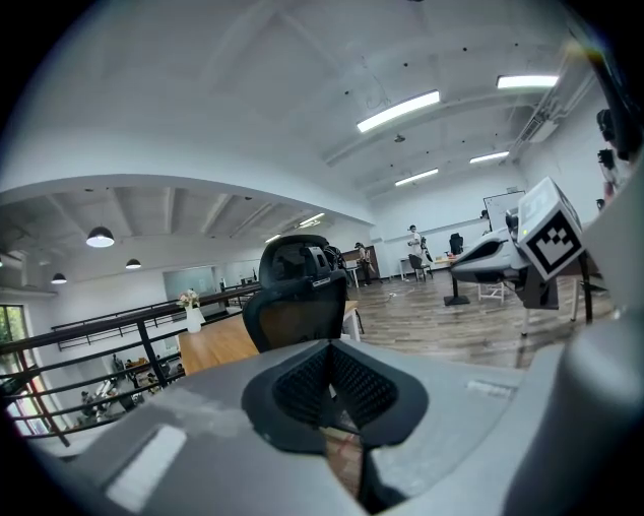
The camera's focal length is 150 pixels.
### Say the depth of the chair at 297,293.
48.0 centimetres

### Of the surface at 307,200 and the surface at 319,241, which is a longer way from the camera?
the surface at 307,200

### Tell me the distance between the chair at 297,293 and the surface at 267,336.
16.2 centimetres

### Would the surface at 263,319 be more than 30 centimetres from the camera in this shot? Answer yes or no.
yes

### Give me the depth of the surface at 272,338.
43.0 centimetres

### In this picture, how far from the camera is the surface at 267,336?
41.4 centimetres

